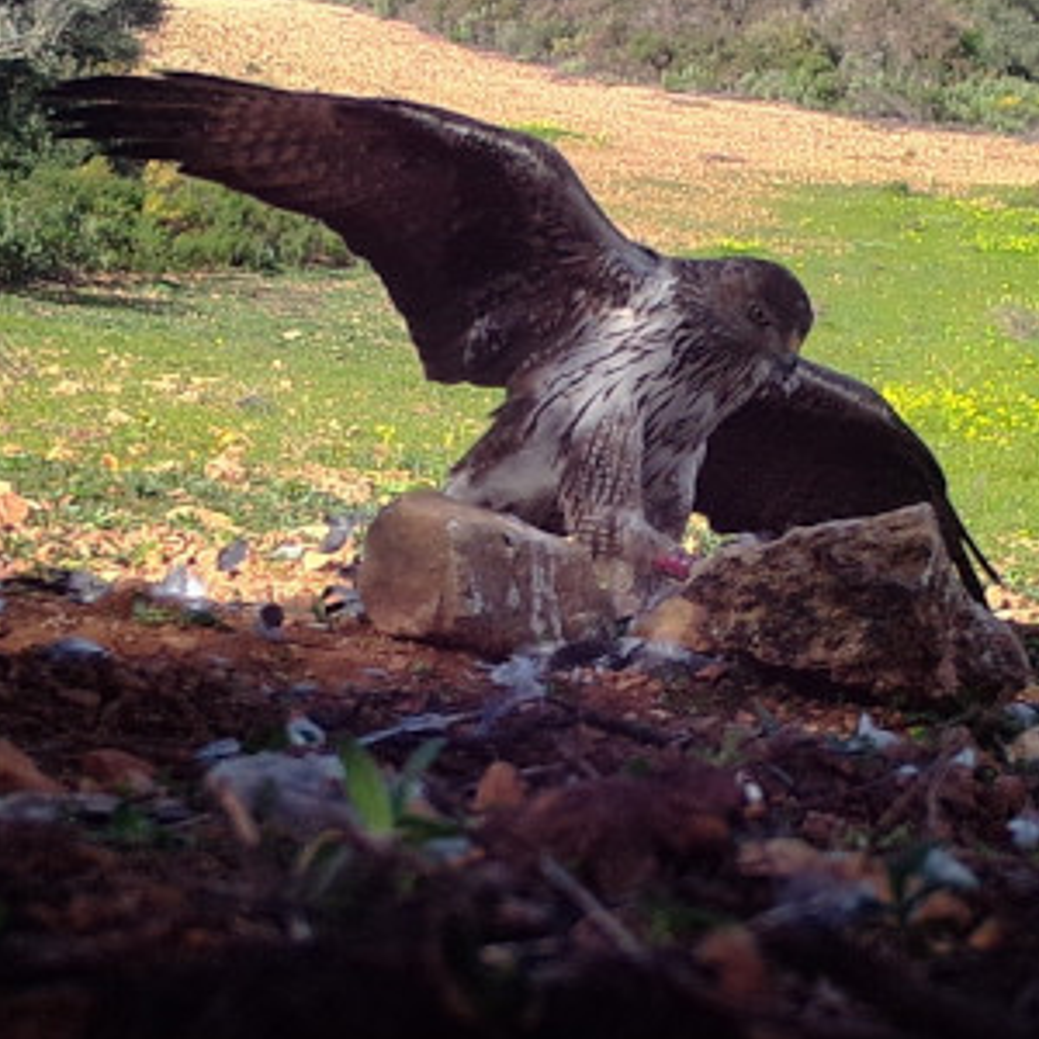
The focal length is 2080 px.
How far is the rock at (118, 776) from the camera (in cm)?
303.5
